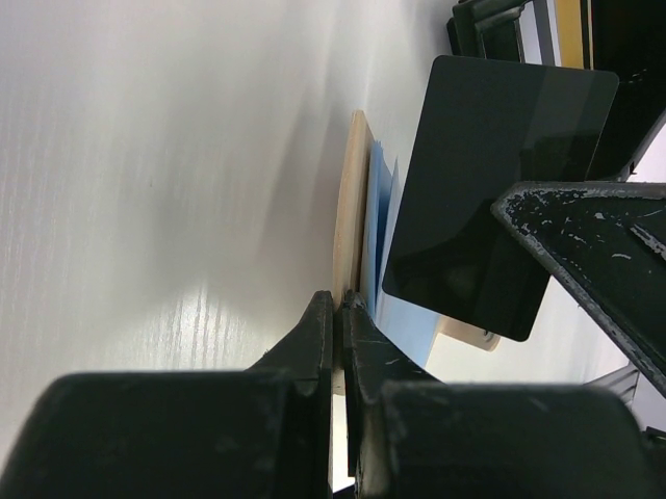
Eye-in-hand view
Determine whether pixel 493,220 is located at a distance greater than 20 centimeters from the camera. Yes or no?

no

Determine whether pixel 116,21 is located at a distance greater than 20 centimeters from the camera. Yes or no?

no

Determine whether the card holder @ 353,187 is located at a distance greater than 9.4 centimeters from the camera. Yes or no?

yes

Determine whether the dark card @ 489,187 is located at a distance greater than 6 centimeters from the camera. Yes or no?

yes

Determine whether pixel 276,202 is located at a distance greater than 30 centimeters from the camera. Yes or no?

no

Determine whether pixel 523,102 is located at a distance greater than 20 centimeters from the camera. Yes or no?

no

